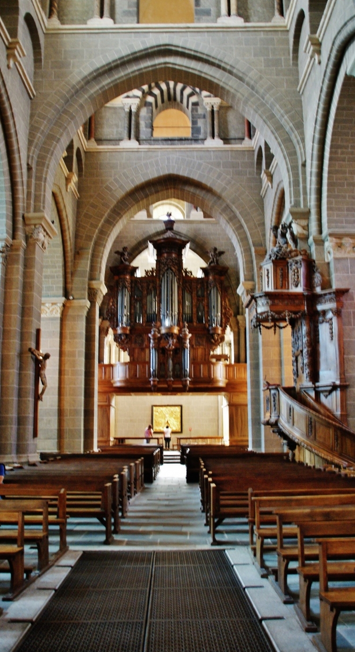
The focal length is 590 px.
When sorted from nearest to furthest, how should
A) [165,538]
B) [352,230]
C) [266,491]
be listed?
[266,491]
[165,538]
[352,230]

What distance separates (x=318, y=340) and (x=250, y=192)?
691 cm

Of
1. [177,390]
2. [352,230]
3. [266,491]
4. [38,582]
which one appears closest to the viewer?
[38,582]

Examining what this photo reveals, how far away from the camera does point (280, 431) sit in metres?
11.3

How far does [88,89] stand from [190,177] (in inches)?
191

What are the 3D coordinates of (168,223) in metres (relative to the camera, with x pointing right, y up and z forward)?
(-0.33, 3.67, 21.10)

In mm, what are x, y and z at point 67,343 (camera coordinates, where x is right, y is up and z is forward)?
(-3095, -498, 16638)

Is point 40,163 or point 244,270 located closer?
point 40,163

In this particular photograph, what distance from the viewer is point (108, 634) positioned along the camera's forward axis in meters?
3.53

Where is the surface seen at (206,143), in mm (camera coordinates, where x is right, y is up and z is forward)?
(857, 5385, 17352)

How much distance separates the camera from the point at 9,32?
11.1 m

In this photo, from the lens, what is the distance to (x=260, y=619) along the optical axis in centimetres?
370

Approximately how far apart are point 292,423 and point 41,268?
6013mm

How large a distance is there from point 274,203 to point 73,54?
6056mm

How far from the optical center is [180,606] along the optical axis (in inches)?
159

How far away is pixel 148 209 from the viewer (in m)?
23.2

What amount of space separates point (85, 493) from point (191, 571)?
2.15m

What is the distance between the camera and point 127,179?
56.4 ft

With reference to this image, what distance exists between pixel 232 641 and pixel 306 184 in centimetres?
1019

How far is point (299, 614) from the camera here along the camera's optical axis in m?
3.67

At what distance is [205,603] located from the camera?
4130mm

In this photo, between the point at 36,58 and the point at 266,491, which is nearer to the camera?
the point at 266,491

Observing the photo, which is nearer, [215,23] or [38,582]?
[38,582]
